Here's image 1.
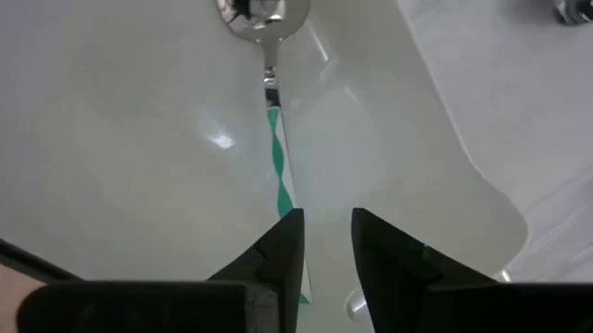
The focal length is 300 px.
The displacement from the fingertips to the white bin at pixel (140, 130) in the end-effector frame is 91mm left, 20mm up and 52mm forward.
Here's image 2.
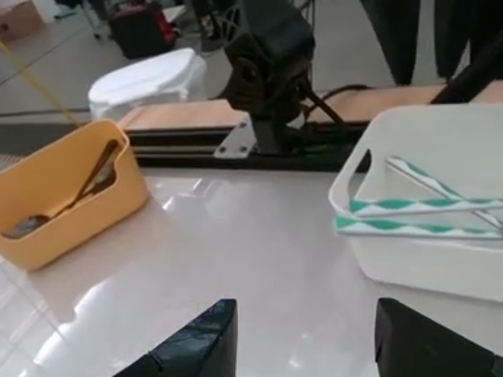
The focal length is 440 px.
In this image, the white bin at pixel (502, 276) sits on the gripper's right.
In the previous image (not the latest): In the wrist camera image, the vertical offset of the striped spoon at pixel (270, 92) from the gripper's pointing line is 36mm up.
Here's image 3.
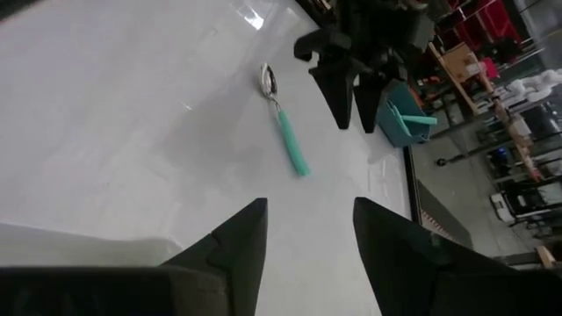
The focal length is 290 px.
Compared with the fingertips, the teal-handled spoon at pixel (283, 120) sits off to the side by 10mm left.
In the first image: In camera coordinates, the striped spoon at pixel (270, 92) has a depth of 159mm.
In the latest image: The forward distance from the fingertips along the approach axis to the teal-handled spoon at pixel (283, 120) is 339mm.
